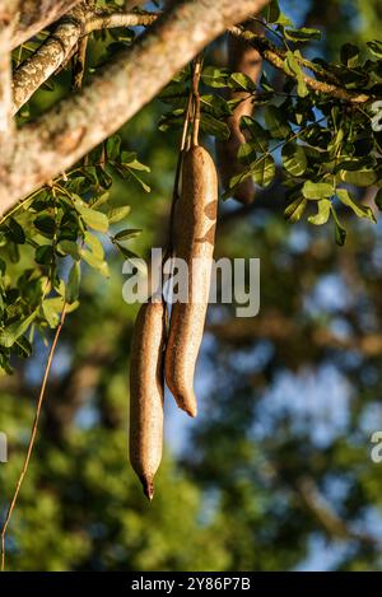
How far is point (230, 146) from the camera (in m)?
3.63
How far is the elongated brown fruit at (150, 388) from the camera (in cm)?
318.7
